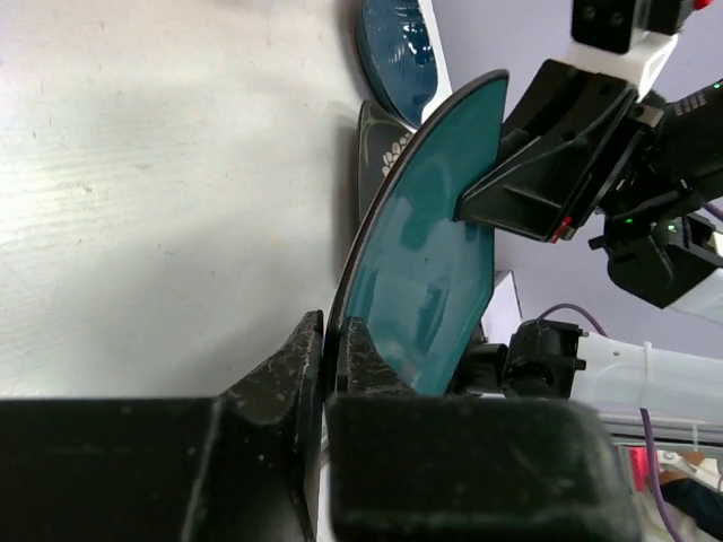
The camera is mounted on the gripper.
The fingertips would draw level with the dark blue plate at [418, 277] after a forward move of 6 cm.
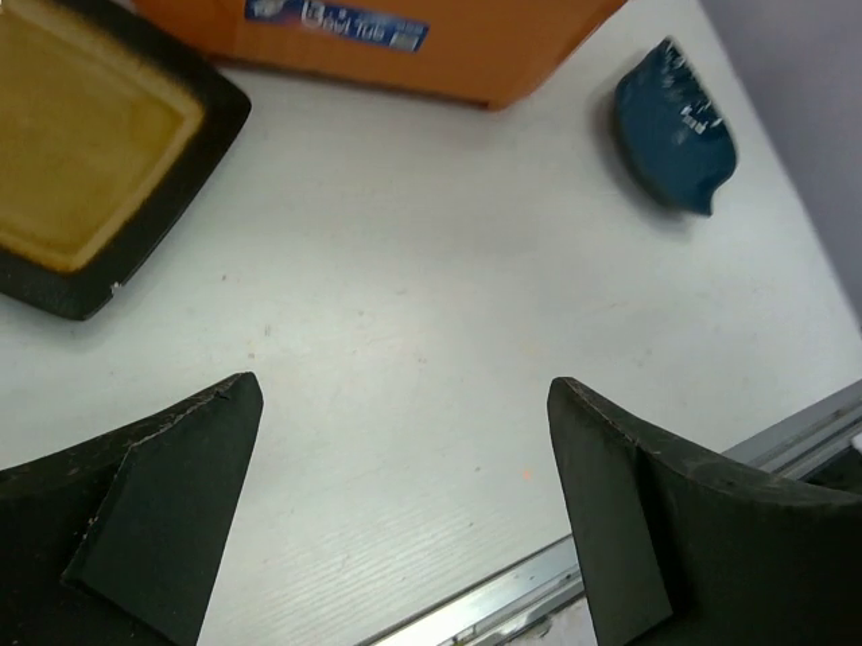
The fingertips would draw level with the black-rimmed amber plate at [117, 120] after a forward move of 24 cm.
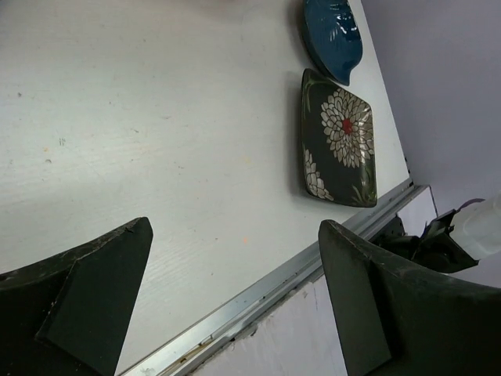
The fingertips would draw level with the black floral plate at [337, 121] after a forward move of 33 cm.
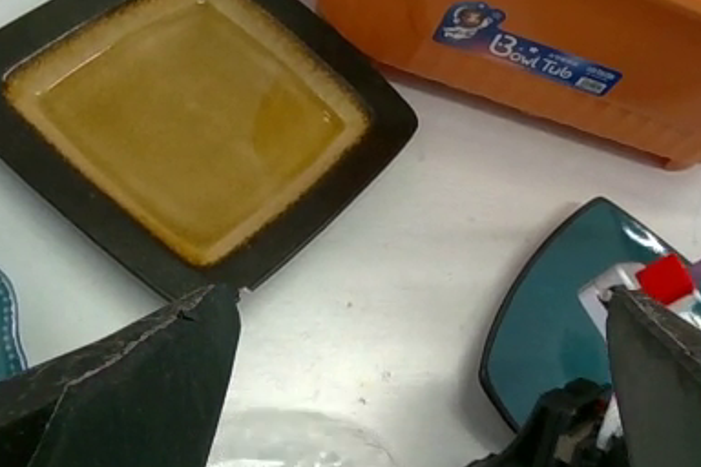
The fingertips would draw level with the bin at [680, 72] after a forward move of 27 cm.
